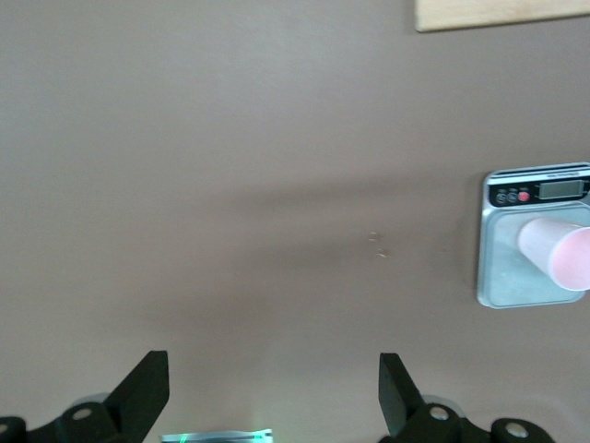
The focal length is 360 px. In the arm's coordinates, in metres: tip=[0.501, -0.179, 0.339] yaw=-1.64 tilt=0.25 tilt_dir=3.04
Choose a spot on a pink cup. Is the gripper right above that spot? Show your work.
Pink cup: pixel (556, 245)
Where the gripper would land: (291, 187)
Error right in the image ≈ 0.300 m
Error up in the image ≈ -0.047 m
Image right, in the arm's axes = (cos(yaw), sin(yaw)) = (cos(-1.64), sin(-1.64)) = (-0.069, -0.998)
Image up, in the arm's axes = (-sin(yaw), cos(yaw)) = (0.998, -0.069)
Move = error right × image right + error up × image up = 0.300 × (-0.069, -0.998) + (-0.047) × (0.998, -0.069) = (-0.068, -0.296) m
Goal = tip + move = (0.501, -0.179) + (-0.068, -0.296) = (0.433, -0.475) m
Length of the move = √((-0.068)² + (-0.296)²) = 0.304 m
Lined up (within 0.02 m)? 0.304 ≥ 0.02, so no
